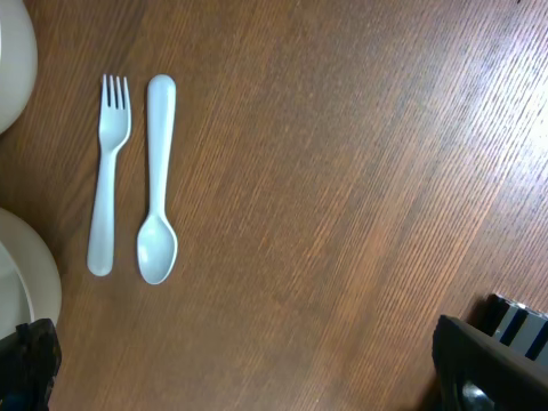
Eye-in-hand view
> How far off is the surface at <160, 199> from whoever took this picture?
around 282 mm
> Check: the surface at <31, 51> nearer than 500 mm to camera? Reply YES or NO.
YES
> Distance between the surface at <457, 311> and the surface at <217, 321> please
around 187 mm
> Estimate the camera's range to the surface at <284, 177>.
around 285 mm
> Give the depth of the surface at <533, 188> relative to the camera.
around 281 mm
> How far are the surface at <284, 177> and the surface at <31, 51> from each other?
around 206 mm
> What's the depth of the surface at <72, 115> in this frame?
around 282 mm
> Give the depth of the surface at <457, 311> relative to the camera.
around 297 mm
